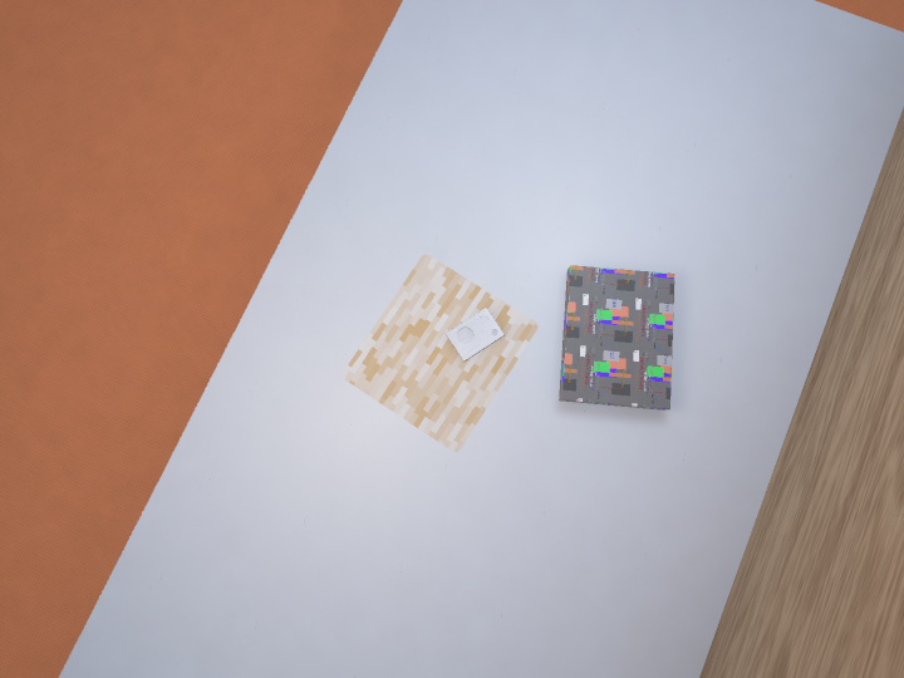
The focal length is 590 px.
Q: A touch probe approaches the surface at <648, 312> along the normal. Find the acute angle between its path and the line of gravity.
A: 0°
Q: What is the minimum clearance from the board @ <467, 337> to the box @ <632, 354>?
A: 103 millimeters
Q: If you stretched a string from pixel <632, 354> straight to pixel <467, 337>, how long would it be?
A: 284 millimeters
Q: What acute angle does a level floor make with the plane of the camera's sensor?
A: 9°
